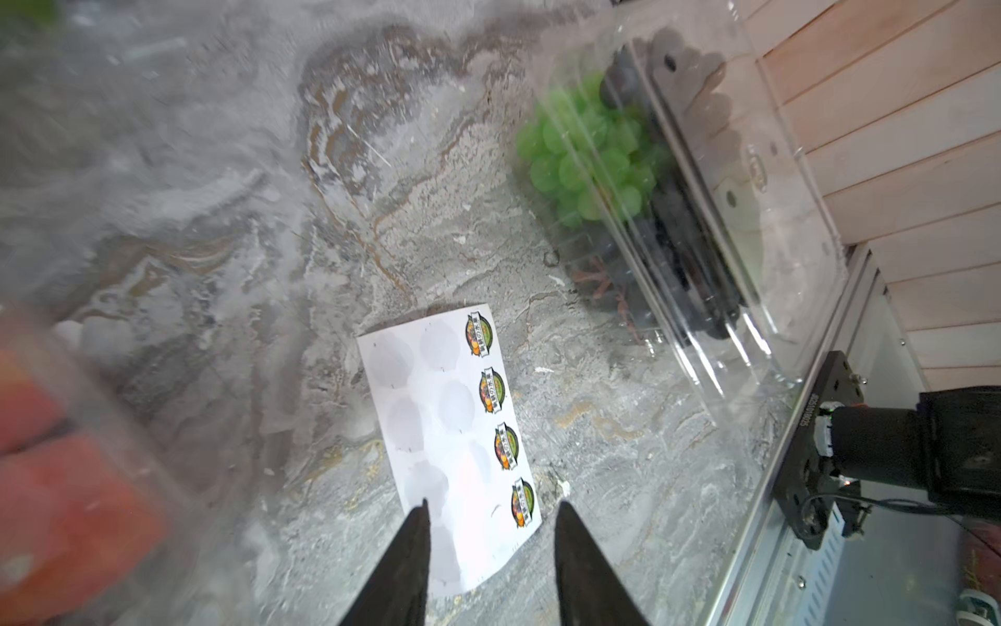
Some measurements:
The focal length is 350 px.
the sticker sheet @ x=432, y=361 maximum length: 12.5cm
the sticker sheet @ x=432, y=361 width estimate: 7.0cm
